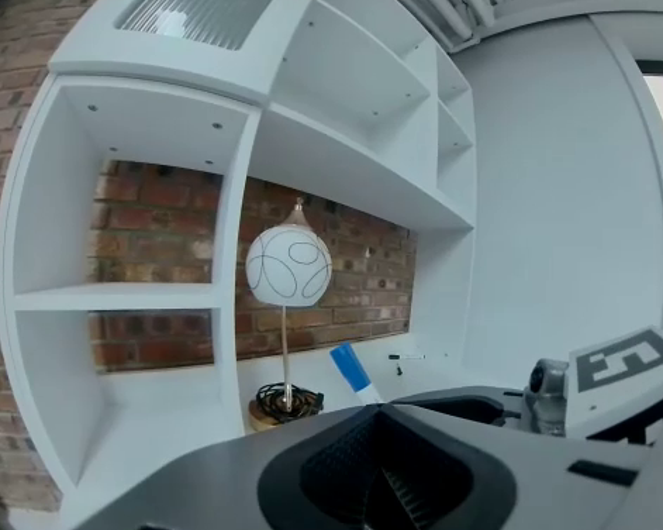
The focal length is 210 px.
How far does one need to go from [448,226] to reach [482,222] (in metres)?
0.12

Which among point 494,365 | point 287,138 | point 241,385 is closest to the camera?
point 287,138

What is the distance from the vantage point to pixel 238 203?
0.824 ft

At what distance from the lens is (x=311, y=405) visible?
336mm

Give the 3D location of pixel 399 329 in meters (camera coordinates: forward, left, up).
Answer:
(0.866, -0.291, -0.279)

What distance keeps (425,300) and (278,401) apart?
0.63 meters

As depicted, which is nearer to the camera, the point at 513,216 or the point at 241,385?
the point at 241,385

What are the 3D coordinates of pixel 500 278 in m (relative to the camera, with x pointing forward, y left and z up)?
(0.540, -0.527, -0.027)

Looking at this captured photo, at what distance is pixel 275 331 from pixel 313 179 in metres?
0.40

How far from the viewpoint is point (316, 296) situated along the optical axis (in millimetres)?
317

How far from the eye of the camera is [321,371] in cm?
56.1

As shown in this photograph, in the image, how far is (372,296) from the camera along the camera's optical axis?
30.53 inches

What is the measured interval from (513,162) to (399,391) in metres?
0.81

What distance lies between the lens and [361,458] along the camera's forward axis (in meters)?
0.07

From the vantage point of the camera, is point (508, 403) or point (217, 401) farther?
point (217, 401)

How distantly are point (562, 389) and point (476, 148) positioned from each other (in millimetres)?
872

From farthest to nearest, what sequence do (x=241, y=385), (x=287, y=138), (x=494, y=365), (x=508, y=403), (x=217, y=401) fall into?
(x=494, y=365), (x=241, y=385), (x=217, y=401), (x=287, y=138), (x=508, y=403)

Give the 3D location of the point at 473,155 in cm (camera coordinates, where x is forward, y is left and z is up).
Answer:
(63.8, -49.0, 41.9)

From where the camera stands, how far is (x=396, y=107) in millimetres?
570

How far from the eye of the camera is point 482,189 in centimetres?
62.0

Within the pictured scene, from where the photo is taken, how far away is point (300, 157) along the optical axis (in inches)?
15.34

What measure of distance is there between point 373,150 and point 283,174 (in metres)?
0.34

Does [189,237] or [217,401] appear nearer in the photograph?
[217,401]
